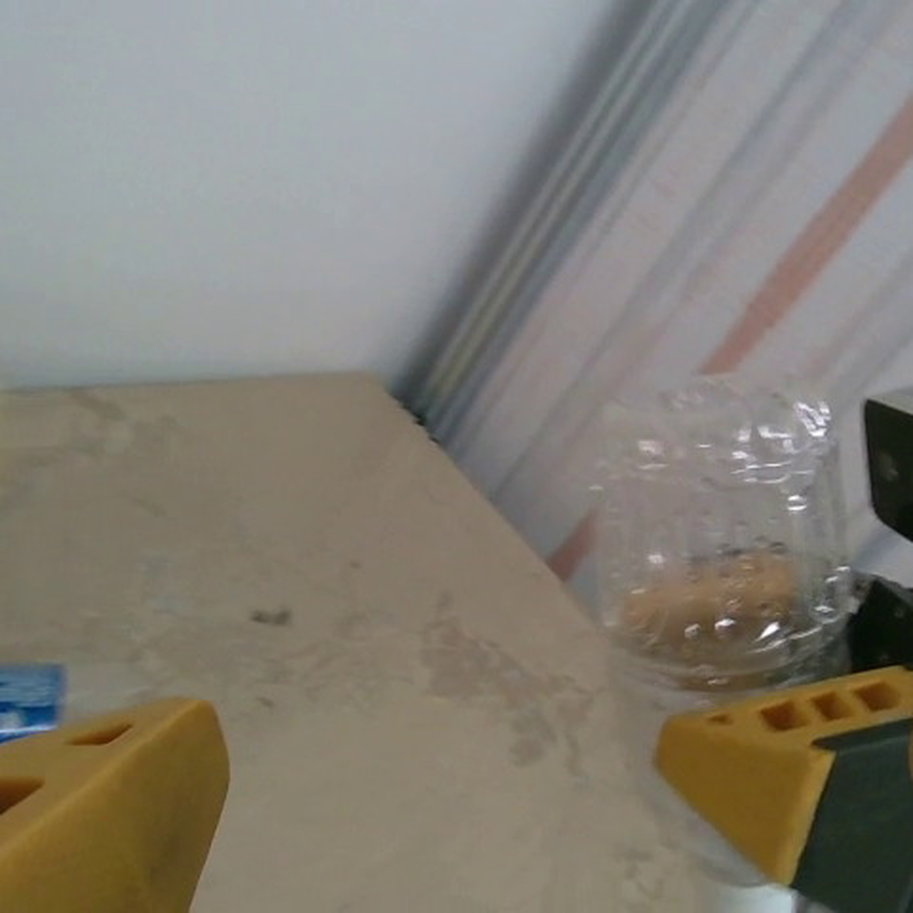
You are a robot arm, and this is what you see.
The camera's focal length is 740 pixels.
Must the jaws be moved left so they line up with the blue label? Yep.
How far ahead along the tool axis is the blue label from the TCP? 0.197 m.
